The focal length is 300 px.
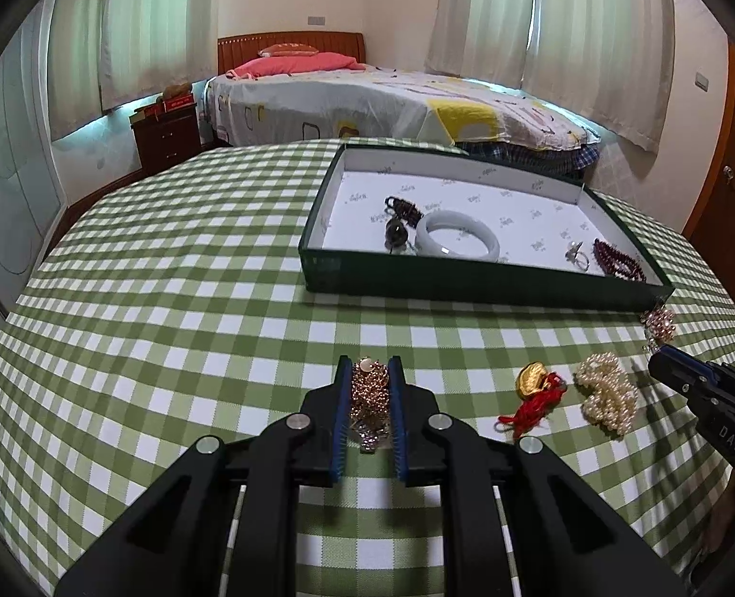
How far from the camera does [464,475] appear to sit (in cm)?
5.7

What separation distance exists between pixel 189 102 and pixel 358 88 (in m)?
1.606

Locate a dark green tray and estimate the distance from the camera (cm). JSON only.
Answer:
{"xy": [467, 279], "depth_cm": 16.9}

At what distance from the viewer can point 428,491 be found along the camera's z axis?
106 millimetres

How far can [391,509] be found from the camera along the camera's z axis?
100 millimetres

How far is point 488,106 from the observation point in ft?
1.703

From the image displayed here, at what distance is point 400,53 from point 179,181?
97.79 inches

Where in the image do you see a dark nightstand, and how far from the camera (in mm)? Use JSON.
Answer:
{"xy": [166, 133], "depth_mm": 1337}

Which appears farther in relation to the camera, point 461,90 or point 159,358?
point 461,90

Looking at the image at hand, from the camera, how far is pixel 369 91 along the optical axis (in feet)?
1.697

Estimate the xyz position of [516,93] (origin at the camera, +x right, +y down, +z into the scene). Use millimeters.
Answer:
(928, -1274, 1322)

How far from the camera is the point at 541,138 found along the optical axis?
718mm

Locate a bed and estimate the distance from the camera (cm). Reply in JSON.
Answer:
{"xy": [371, 100], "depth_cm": 52.1}

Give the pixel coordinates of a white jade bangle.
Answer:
(457, 233)

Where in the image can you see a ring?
[579, 257]

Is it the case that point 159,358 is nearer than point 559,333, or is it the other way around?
point 159,358

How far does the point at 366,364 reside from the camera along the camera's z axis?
133mm

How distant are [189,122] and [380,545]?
7.073ft

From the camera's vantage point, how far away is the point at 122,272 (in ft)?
0.627

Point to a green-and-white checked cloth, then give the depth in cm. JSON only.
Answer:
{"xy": [180, 296], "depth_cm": 17.7}

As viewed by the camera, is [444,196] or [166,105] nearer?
[444,196]

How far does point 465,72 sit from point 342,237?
202.6 centimetres

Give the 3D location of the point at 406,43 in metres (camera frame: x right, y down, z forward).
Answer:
(0.318, -2.099, 1.721)
